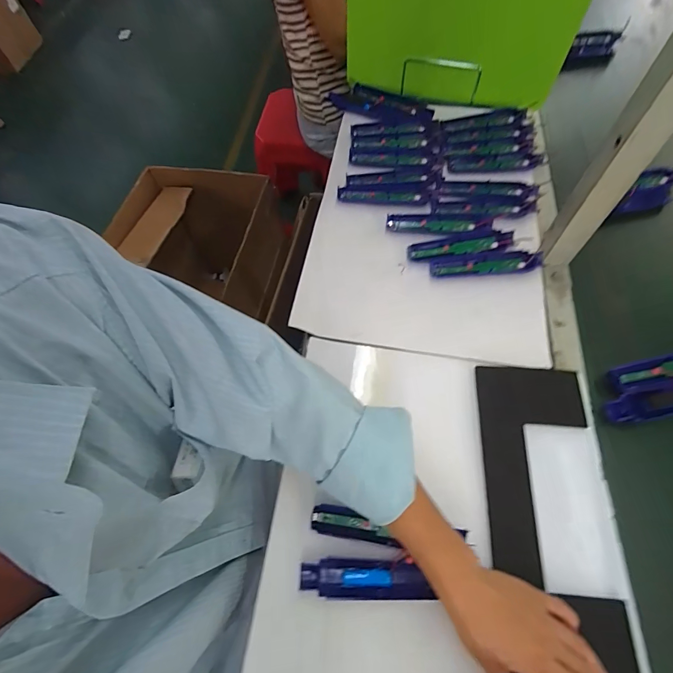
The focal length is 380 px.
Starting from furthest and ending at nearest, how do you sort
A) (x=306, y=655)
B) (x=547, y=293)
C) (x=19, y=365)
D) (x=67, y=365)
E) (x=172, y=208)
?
(x=172, y=208), (x=547, y=293), (x=306, y=655), (x=67, y=365), (x=19, y=365)

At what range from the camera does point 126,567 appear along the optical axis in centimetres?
27.6

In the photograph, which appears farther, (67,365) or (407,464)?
(407,464)

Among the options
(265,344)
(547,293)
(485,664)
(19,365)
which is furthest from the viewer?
(547,293)

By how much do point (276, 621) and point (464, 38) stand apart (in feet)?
4.350

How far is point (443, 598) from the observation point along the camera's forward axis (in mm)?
332

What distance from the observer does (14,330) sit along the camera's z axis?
0.660 feet

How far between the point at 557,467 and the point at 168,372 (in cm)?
45.9

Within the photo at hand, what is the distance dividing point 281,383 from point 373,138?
1.955 ft

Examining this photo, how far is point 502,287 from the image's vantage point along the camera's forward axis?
0.569m

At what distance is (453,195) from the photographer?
0.651m

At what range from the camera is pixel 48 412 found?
0.198 meters

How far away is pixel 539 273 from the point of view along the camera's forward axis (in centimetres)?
56.9

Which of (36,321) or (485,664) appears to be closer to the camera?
(36,321)

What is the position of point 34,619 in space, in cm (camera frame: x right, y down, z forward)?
(-16.4, 15.4, 20.4)

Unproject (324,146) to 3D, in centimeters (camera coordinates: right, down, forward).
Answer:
(-3.5, -56.4, 111.6)

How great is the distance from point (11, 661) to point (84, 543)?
0.071m

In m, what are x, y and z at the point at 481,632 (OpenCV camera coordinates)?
(0.126, 0.257, 0.327)

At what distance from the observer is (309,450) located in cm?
34.0

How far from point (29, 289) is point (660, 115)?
0.565 m

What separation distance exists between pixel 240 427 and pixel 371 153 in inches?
23.41

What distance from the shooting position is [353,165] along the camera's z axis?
0.697 metres

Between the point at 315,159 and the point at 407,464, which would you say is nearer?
the point at 407,464
